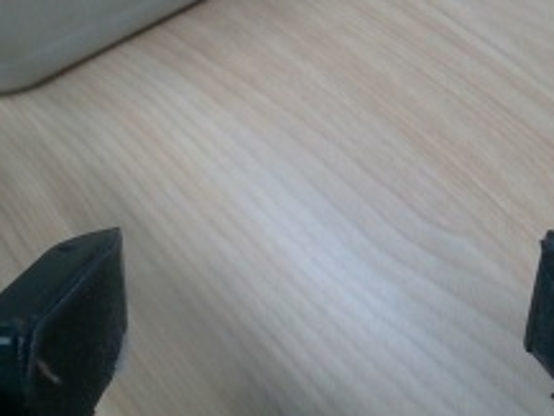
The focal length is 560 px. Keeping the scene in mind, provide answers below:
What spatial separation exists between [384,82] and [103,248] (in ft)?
0.537

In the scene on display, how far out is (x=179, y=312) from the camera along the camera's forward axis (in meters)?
0.169

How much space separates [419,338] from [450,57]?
126 mm

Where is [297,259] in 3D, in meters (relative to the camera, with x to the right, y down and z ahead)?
(0.006, 0.016, 0.177)

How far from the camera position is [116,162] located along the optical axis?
20.9cm

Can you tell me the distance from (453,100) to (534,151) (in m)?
0.037

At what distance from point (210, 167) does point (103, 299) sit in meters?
0.123

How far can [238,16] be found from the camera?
10.21 inches

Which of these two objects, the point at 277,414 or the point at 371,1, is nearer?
the point at 277,414

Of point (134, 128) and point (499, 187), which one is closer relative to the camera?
point (499, 187)

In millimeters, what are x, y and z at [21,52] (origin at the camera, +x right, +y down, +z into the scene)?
(-103, -62, 225)

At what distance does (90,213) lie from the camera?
0.196m

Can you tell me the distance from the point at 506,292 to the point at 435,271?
2.1 cm

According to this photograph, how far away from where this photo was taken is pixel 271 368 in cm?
15.5

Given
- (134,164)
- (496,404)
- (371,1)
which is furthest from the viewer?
(371,1)

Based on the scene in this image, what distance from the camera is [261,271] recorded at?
0.576 feet

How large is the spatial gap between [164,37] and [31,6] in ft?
0.192

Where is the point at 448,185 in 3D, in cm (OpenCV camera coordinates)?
(5.8, -0.8, 19.0)

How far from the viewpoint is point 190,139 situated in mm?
214

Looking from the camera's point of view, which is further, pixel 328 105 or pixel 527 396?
pixel 328 105

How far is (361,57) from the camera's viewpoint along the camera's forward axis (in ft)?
0.771

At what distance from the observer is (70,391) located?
0.072 meters

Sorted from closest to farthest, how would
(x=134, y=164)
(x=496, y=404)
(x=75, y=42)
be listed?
1. (x=496, y=404)
2. (x=134, y=164)
3. (x=75, y=42)
